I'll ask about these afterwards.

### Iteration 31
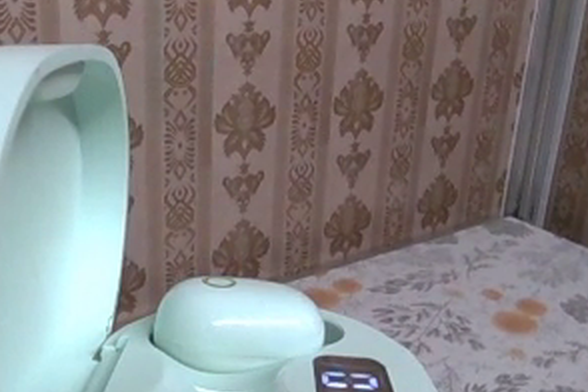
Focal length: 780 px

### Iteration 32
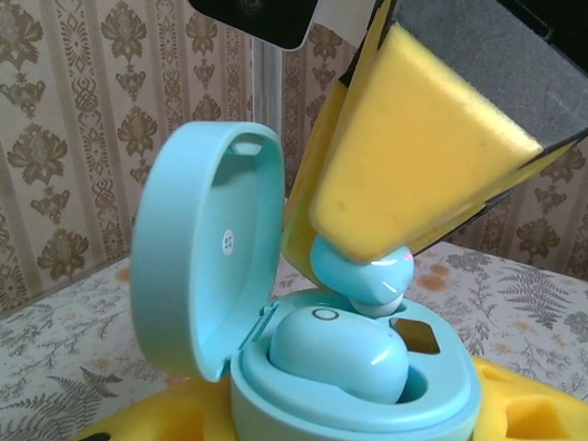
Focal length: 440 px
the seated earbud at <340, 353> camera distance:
5.7 centimeters
